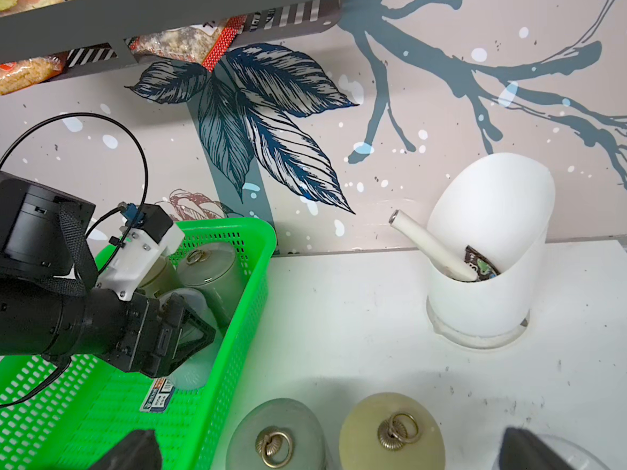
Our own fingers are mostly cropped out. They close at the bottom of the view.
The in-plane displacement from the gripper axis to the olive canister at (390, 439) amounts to 46 millimetres right and 152 millimetres down.
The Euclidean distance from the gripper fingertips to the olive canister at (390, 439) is 195 millimetres.
